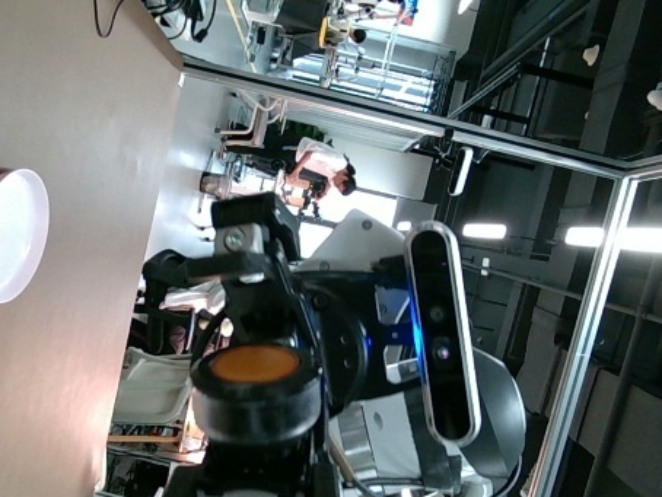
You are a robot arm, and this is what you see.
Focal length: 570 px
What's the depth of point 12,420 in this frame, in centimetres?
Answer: 90.4 centimetres
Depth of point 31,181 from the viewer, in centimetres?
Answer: 79.5 centimetres
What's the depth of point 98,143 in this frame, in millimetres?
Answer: 1038 millimetres
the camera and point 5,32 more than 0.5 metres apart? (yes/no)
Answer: Yes
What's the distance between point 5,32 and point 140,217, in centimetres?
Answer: 75.9 centimetres
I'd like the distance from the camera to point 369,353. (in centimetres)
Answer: 30.3 centimetres
